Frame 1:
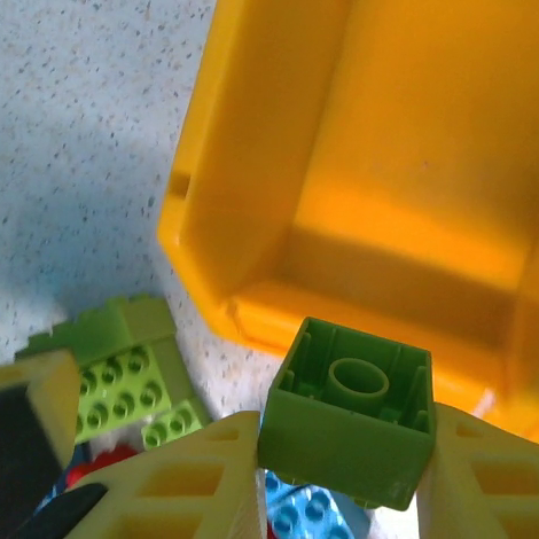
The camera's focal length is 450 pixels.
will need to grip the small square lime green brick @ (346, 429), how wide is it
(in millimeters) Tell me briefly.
About 29 mm.
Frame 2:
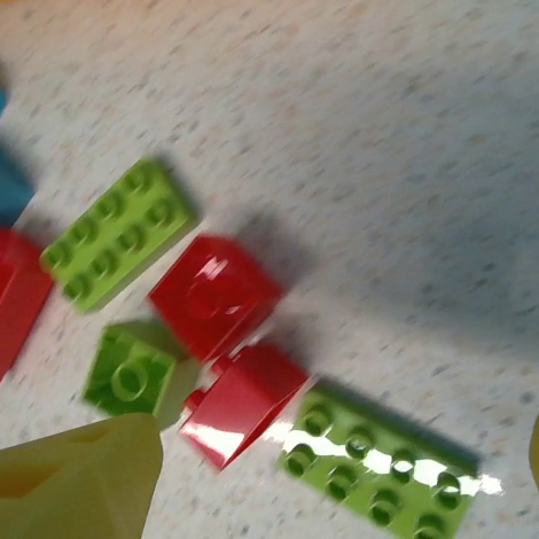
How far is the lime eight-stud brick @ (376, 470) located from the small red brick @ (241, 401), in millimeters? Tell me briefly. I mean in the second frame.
Close to 52 mm.
